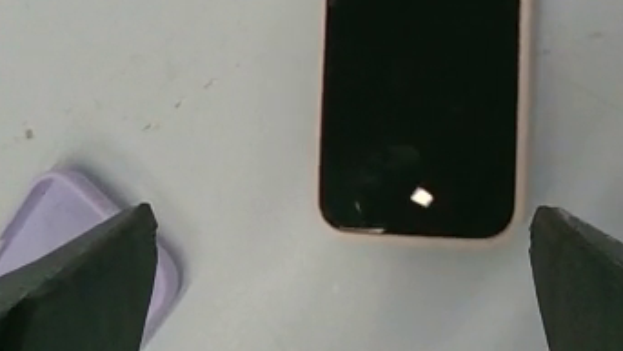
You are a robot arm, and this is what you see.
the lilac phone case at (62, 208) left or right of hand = left
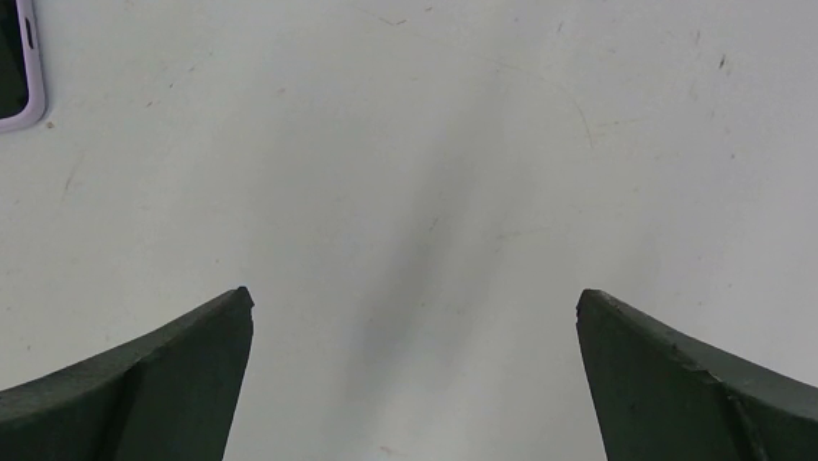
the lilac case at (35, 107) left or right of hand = left
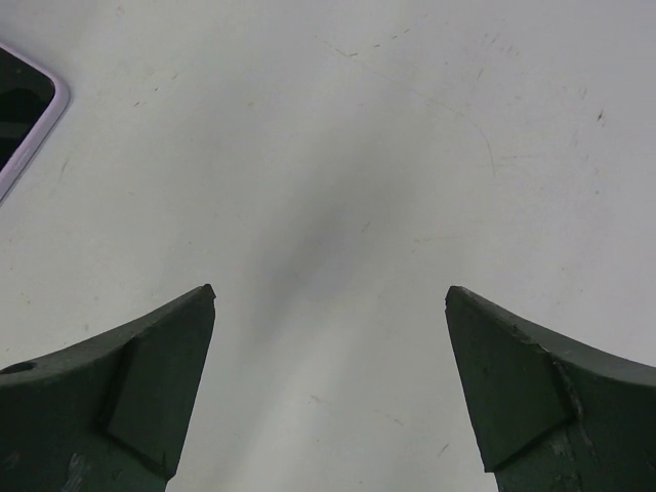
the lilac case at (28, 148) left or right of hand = left
